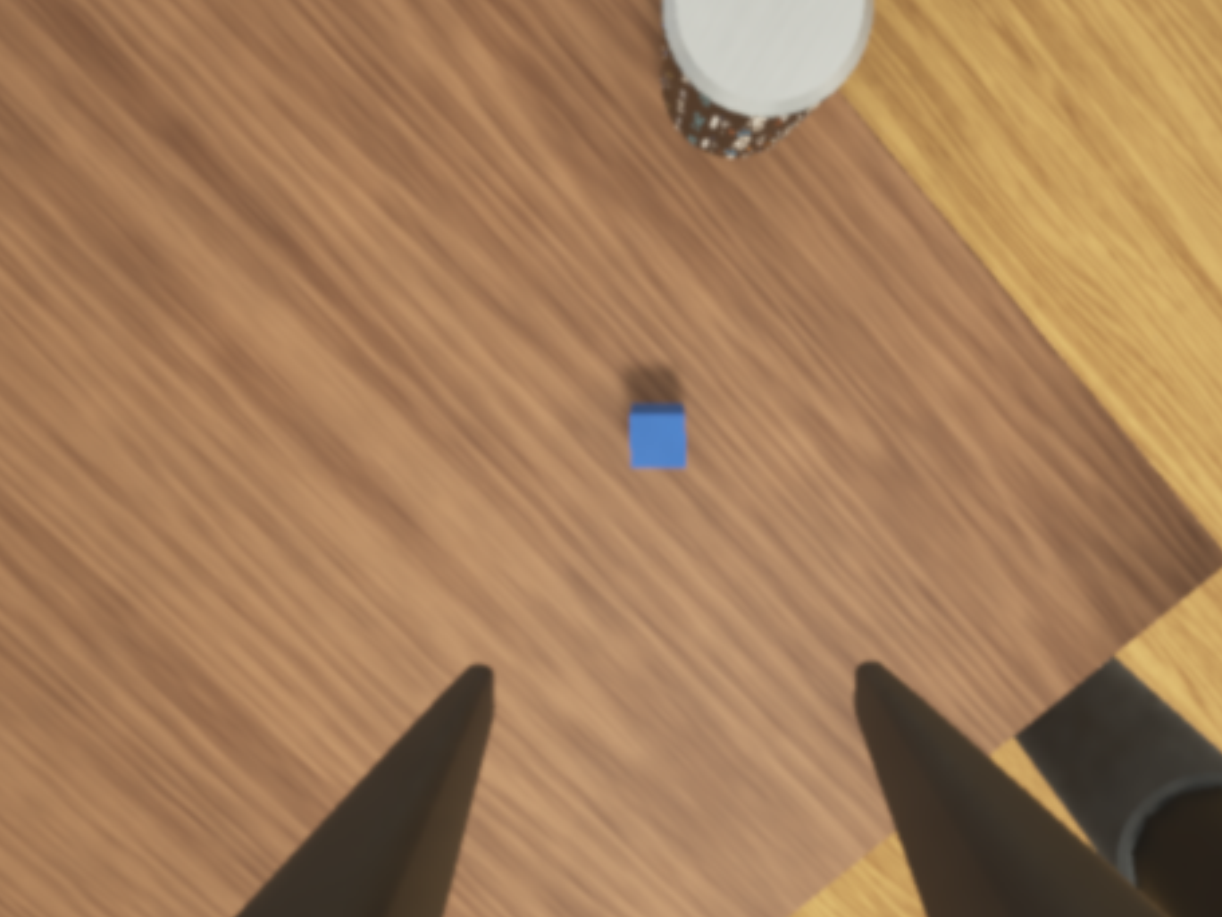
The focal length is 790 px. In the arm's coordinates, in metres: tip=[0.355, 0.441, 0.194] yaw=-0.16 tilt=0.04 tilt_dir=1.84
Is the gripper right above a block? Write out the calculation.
Block: pixel (657, 438)
Going straight down, the gripper lands at: (665, 417)
Gap right in the image ~ -0.002 m
Gap up in the image ~ -0.011 m
Image right, in the arm's axes = (cos(yaw), sin(yaw)) = (cos(-0.16), sin(-0.16)) = (0.987, -0.159)
Image up, in the arm's axes = (-sin(yaw), cos(yaw)) = (0.159, 0.987)
Move = gap right * image right + gap up * image up = -0.002 * (0.987, -0.159) + (-0.011) * (0.159, 0.987) = (-0.004, -0.011) m
Goal = tip + move = (0.355, 0.441) + (-0.004, -0.011) = (0.351, 0.430) m
Distance to move = sqrt((-0.004)**2 + (-0.011)**2) = 0.012 m
Lined up (within 0.02 m)? 0.012 < 0.02, so yes
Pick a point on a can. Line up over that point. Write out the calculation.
Can: pixel (759, 20)
Going straight down, the gripper lands at: (665, 417)
Gap right in the image ~ 0.027 m
Gap up in the image ~ 0.145 m
Image right, in the arm's axes = (cos(yaw), sin(yaw)) = (cos(-0.16), sin(-0.16)) = (0.987, -0.159)
Image up, in the arm's axes = (-sin(yaw), cos(yaw)) = (0.159, 0.987)
Move = gap right * image right + gap up * image up = 0.027 * (0.987, -0.159) + 0.145 * (0.159, 0.987) = (0.050, 0.139) m
Goal = tip + move = (0.355, 0.441) + (0.050, 0.139) = (0.405, 0.580) m
Distance to move = sqrt(0.050**2 + 0.139**2) = 0.148 m
Lined up before moving (within 0.02 m)? 0.148 >= 0.02, so no
